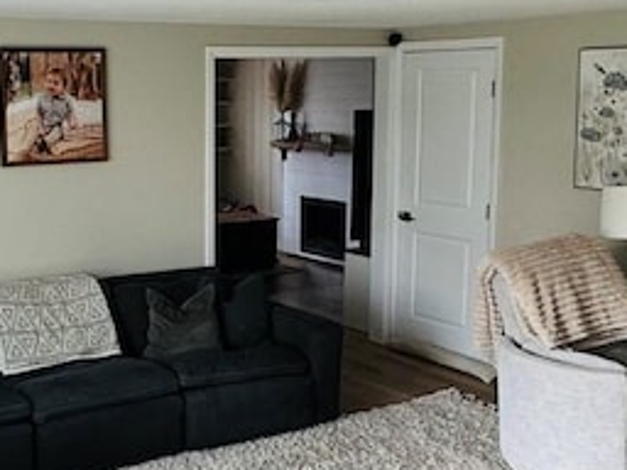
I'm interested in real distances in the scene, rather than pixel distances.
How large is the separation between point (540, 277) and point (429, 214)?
1.74m

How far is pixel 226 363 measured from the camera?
15.1 ft

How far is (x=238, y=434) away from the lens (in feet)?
15.0

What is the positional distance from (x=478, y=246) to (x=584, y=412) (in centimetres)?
203

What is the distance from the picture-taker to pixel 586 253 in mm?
4761

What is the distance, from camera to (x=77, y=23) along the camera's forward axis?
488 cm

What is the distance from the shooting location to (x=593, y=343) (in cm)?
454

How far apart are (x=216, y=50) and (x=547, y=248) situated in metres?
2.13

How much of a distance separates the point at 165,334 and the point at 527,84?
248cm

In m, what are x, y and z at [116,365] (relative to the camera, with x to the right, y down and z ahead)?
(-0.95, 0.63, 4.45)

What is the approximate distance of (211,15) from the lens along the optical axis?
193 inches

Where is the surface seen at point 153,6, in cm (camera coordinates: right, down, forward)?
(-74, -106, 430)

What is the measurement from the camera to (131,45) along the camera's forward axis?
16.8ft

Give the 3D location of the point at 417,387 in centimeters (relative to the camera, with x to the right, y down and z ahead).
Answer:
(58, 88, 564)

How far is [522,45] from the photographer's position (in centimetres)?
554

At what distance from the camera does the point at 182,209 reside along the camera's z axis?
5469 millimetres

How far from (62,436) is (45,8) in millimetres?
1943

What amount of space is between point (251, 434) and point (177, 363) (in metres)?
0.49
